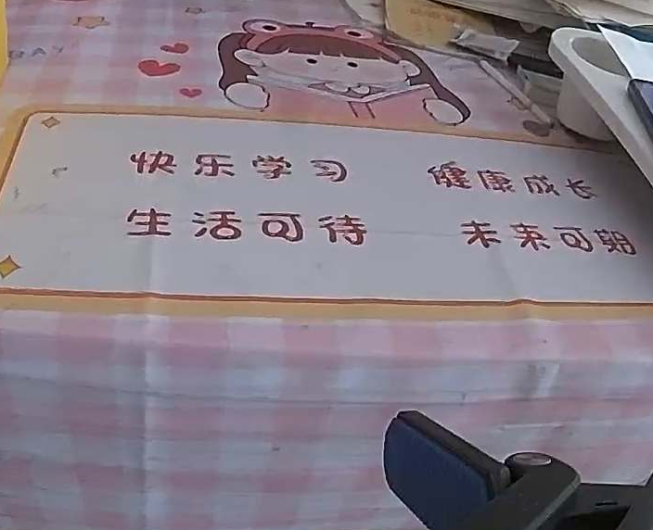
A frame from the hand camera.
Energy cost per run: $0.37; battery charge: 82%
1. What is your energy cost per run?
$0.37 per run
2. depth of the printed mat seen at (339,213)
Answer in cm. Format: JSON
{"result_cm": 40.3}
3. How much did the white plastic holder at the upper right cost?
I can't tell from the photo what the white plastic holder cost.
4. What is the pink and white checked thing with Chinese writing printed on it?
It looks like a tablecloth covering a table.
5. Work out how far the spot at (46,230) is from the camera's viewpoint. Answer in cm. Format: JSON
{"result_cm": 34.1}
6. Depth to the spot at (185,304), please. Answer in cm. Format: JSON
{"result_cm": 32.0}
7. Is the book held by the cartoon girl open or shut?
The book the cartoon girl is holding is open.
